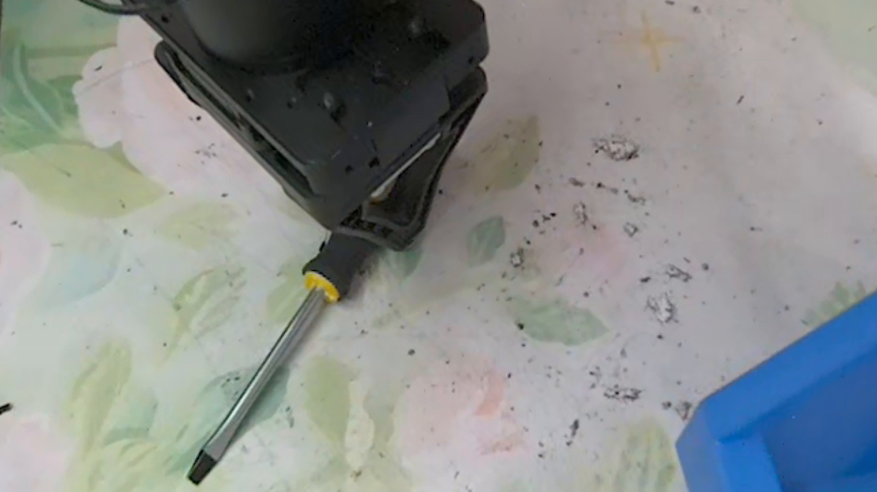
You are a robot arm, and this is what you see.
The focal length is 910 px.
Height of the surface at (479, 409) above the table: 0.0 cm
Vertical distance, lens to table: 29.1 cm
